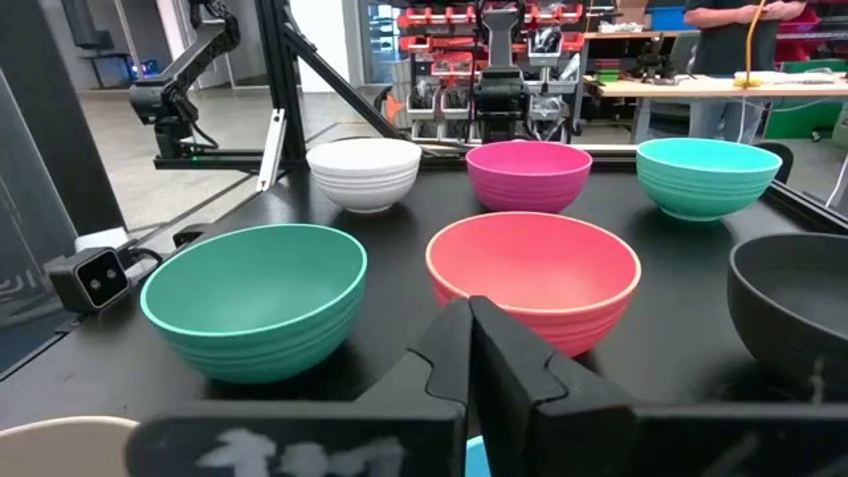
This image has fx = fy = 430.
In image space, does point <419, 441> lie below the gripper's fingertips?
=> yes
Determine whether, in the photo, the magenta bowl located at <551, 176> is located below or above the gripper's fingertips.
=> above
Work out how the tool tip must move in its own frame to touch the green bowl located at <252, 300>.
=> 15.5 cm to the left / 11.5 cm down / 21.9 cm forward
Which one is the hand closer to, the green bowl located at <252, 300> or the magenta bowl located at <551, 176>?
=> the green bowl
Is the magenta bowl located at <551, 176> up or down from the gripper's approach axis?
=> down
